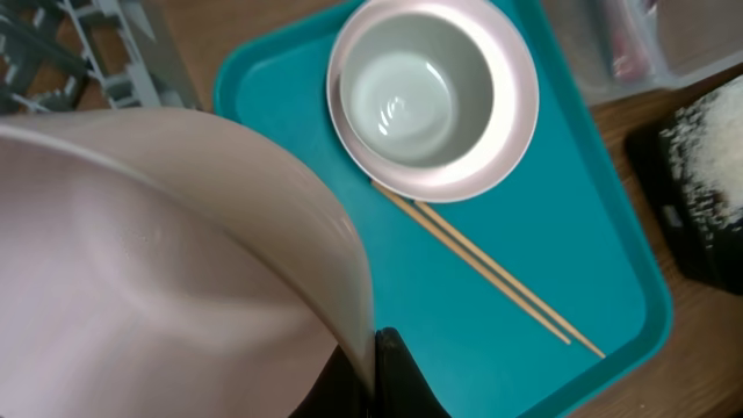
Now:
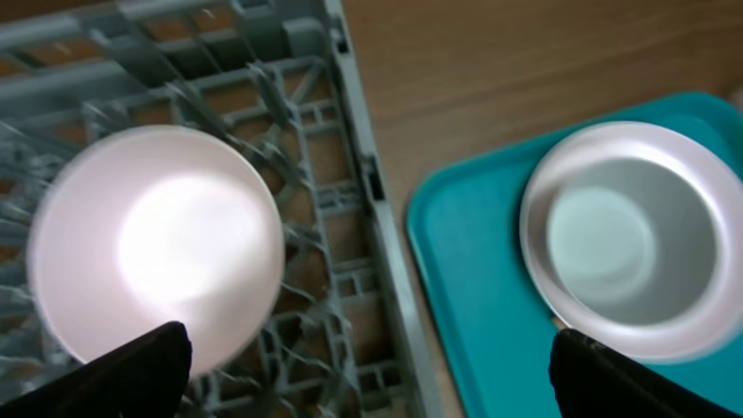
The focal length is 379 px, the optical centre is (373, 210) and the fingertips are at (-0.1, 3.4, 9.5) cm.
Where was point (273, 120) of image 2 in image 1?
[38, 7]
